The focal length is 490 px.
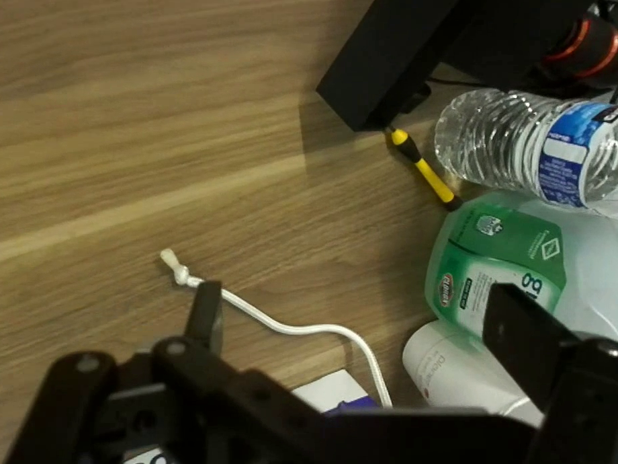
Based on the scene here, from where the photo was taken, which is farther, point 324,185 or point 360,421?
point 324,185

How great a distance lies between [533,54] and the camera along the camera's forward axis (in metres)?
0.298

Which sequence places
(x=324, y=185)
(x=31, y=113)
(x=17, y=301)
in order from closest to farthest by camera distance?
(x=31, y=113), (x=17, y=301), (x=324, y=185)

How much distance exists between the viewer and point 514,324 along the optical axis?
0.147 m

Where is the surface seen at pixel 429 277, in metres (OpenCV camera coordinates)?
(0.093, 0.035, 0.395)

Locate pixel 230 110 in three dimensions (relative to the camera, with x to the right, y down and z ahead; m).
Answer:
(-0.051, -0.079, 0.315)

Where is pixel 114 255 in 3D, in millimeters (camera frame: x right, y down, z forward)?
(-127, 16, 312)

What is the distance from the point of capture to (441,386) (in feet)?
1.207

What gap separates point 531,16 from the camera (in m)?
0.286

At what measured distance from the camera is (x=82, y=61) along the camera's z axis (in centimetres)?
27.3

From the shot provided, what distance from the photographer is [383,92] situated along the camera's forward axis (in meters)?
0.304

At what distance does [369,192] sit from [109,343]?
0.216 m

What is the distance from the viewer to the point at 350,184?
0.366 metres

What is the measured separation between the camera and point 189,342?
0.114 metres

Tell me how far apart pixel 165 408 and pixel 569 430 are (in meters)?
0.080

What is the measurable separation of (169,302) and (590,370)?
0.907ft

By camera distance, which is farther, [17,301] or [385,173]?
[385,173]

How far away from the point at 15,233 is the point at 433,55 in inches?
10.76

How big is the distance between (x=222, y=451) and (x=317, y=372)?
1.048 feet

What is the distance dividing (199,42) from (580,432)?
280 mm

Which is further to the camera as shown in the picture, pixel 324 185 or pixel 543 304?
pixel 324 185

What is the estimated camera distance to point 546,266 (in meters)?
0.317

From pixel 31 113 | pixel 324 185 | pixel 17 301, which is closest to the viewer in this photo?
pixel 31 113
